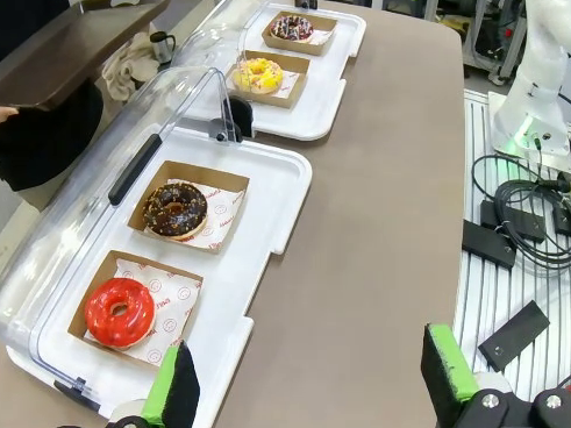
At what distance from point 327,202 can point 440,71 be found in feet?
1.510

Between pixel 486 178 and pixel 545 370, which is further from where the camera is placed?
pixel 486 178

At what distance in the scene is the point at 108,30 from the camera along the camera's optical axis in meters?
0.656

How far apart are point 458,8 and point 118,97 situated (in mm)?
2181

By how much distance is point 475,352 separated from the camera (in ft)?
2.102

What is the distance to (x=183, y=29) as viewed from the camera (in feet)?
8.138

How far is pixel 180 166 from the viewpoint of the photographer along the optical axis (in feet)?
2.075

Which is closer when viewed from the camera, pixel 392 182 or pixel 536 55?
pixel 392 182

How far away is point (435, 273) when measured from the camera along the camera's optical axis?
1.855 feet

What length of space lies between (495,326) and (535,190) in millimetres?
351

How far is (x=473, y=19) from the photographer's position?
210.2 cm

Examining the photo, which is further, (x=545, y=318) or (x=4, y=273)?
(x=545, y=318)

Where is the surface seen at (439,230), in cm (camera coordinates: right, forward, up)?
(23.2, 60.9, -2.5)

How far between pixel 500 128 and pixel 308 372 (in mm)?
789

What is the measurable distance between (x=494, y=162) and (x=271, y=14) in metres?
0.639

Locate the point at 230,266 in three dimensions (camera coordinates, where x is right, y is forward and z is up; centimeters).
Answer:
(-7.4, 56.3, -7.1)

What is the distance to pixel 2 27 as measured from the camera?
59.3 centimetres

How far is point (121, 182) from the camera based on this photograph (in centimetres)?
38.9

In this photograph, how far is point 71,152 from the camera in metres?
0.851

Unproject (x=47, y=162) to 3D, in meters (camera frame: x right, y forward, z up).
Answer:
(-0.513, 0.806, 0.114)

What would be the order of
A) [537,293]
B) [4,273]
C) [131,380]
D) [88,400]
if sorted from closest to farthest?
1. [4,273]
2. [88,400]
3. [131,380]
4. [537,293]

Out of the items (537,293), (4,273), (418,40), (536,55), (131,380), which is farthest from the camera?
(418,40)

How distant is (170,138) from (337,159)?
0.284 metres
